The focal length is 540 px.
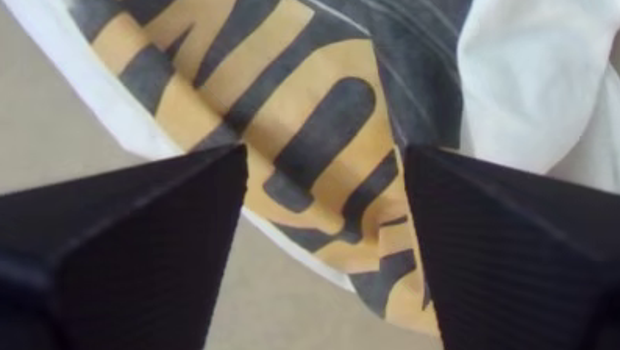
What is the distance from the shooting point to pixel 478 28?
6.56 inches

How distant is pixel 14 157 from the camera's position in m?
0.300

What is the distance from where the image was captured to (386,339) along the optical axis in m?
0.243

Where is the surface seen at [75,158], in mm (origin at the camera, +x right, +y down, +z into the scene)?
(-131, -3, 284)

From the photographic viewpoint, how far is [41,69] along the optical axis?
0.287 meters

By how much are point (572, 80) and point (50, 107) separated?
269 millimetres

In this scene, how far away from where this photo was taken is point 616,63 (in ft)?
0.651

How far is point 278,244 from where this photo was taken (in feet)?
0.819

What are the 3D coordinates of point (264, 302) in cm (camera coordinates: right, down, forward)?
(-2.2, 6.3, 25.8)

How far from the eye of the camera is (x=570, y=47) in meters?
0.169

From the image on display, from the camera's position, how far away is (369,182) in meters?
0.188

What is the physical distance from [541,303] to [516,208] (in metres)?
0.013

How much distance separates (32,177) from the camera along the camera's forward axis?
0.974 ft

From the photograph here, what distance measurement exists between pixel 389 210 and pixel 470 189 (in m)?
0.111

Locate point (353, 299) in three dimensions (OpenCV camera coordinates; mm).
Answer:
(19, 58, 245)
